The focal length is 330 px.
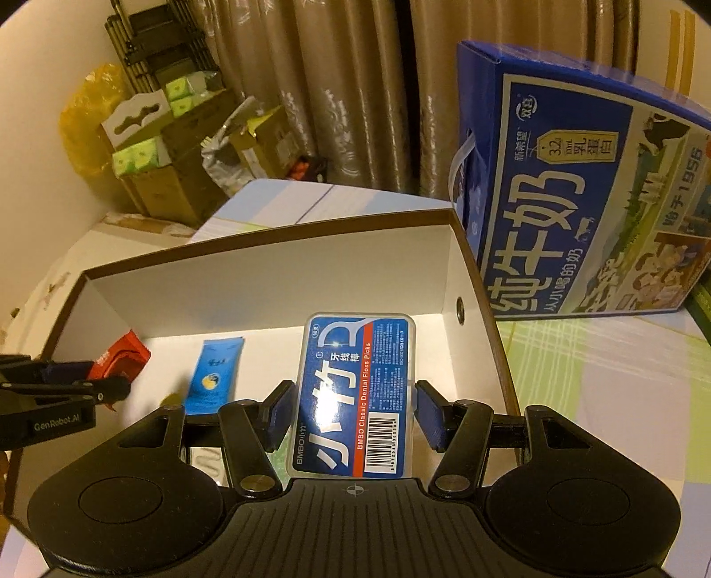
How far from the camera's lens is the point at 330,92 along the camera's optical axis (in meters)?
1.25

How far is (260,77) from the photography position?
1269mm

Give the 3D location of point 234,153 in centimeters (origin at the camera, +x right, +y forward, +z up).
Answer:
(-38.0, 92.2, 48.7)

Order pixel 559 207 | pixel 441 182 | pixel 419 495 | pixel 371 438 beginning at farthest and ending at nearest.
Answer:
pixel 441 182 → pixel 559 207 → pixel 371 438 → pixel 419 495

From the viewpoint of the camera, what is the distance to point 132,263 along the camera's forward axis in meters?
0.24

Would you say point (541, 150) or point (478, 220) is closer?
point (541, 150)

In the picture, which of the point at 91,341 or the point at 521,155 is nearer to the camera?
the point at 521,155

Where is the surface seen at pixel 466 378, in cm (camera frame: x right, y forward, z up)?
(7.9, 22.3, -5.1)

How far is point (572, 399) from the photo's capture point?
23.4cm

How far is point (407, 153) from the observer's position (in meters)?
1.28

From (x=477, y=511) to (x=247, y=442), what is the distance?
0.05 meters

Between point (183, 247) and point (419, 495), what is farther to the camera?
point (183, 247)

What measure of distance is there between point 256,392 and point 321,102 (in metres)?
1.46

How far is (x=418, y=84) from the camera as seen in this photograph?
1.05 meters

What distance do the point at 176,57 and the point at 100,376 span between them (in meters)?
1.78

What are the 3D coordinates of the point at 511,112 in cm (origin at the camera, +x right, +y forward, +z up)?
(8.5, 14.3, 10.5)

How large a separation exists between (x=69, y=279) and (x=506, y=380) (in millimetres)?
1494

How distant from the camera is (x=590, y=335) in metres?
0.27

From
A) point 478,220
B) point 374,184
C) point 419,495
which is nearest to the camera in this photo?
point 419,495

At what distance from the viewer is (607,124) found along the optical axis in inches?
5.17

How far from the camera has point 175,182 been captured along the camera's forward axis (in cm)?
89.3

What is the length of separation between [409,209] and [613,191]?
277 mm

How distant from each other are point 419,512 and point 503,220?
0.662 ft
